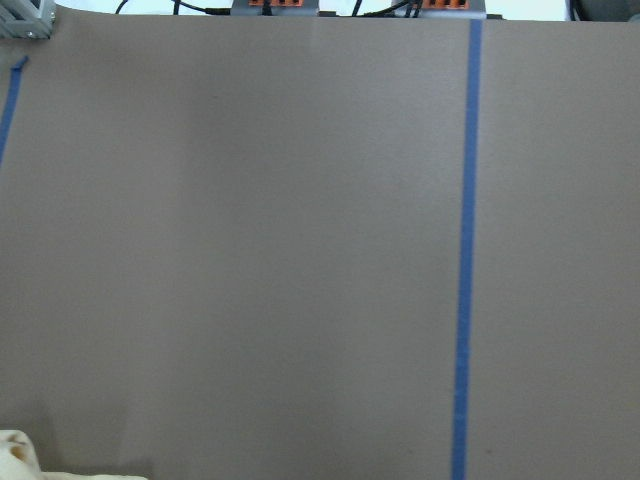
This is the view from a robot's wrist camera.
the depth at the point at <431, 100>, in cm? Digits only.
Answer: 38.2
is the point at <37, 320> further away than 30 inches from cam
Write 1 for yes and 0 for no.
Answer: 0
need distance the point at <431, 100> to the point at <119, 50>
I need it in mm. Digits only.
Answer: 276
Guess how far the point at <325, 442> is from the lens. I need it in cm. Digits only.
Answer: 33.2
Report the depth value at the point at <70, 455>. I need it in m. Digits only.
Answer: 0.336
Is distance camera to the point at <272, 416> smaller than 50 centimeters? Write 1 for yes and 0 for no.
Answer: 1
